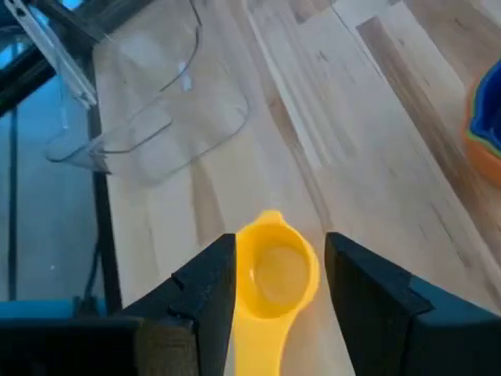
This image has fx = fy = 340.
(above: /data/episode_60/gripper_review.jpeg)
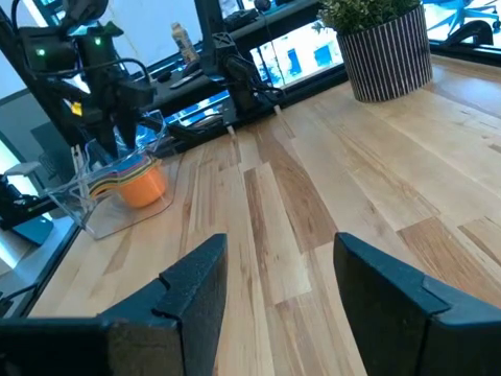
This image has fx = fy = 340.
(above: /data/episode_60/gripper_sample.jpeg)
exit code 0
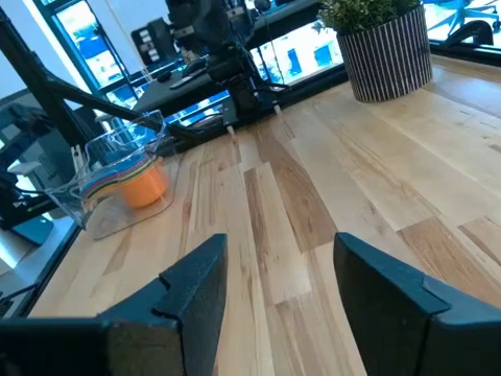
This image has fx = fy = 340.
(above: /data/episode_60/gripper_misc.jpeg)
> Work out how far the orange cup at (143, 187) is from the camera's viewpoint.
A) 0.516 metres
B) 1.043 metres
A)
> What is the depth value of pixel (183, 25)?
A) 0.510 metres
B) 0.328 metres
A)
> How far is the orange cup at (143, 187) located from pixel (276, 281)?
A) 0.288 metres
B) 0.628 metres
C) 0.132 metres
A)
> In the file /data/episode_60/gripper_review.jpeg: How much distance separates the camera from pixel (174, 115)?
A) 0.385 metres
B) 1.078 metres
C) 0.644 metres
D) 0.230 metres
A)
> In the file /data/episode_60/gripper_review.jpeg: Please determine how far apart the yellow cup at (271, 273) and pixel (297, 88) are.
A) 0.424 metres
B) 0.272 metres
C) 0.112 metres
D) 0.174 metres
D)
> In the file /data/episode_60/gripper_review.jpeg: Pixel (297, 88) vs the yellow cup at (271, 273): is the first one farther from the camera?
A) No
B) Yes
B)
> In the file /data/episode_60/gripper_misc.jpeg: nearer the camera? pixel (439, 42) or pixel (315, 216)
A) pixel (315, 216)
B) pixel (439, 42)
A)
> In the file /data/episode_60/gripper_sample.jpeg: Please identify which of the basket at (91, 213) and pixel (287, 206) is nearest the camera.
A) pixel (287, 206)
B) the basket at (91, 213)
A)
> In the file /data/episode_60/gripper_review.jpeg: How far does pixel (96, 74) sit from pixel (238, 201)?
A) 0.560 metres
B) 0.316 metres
B)
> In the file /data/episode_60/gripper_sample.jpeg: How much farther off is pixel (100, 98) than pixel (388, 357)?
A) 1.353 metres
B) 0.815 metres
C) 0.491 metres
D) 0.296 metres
C)
